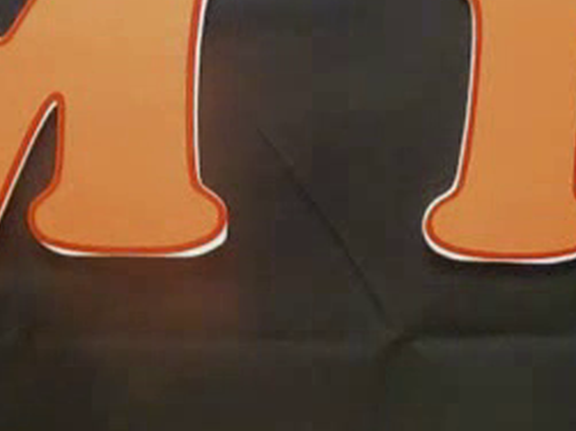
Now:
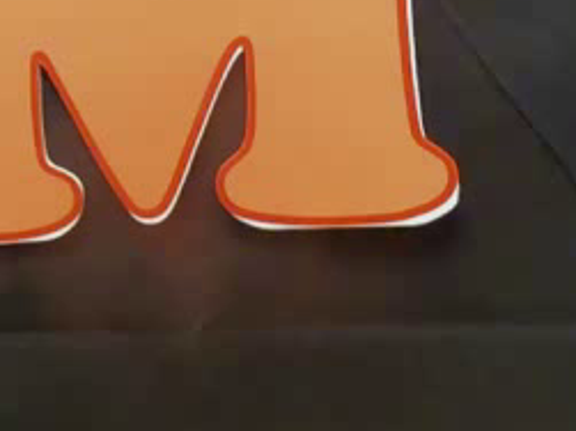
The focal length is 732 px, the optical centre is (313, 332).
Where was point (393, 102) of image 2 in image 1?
[176, 154]
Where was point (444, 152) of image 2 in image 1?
[216, 197]
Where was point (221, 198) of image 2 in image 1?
[31, 227]
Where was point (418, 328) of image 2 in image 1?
[188, 342]
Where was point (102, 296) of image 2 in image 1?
out of view
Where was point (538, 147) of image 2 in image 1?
[296, 194]
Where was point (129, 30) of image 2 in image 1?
out of view
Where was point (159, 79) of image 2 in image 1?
out of view
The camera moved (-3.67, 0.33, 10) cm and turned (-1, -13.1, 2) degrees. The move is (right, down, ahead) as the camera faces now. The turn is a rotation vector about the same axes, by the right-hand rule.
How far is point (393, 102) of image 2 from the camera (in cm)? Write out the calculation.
In image 1: (176, 154)
Lens distortion: too large to triangulate
Depth by eye ~ 44.4 cm
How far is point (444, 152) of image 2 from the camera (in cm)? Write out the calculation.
In image 1: (216, 197)
Lens distortion: too large to triangulate
Depth by eye ~ 45.4 cm
